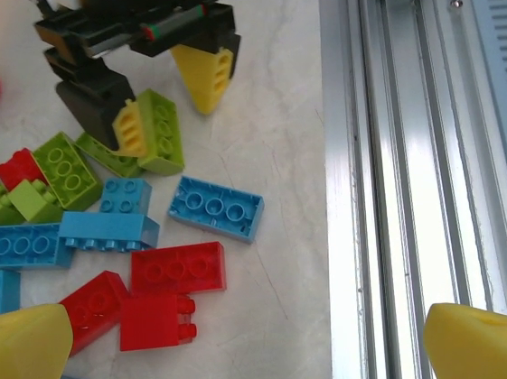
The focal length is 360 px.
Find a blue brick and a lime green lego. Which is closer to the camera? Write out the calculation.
Blue brick: at (206, 206), depth ≈ 25.4 cm
Lime green lego: at (75, 184), depth ≈ 28.6 cm
Compare the depths: 25.4 < 28.6
Closer: blue brick
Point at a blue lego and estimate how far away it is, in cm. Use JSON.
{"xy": [25, 246], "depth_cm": 27.3}
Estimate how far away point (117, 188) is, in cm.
27.2
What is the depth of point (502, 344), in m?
0.068
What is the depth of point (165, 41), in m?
0.203
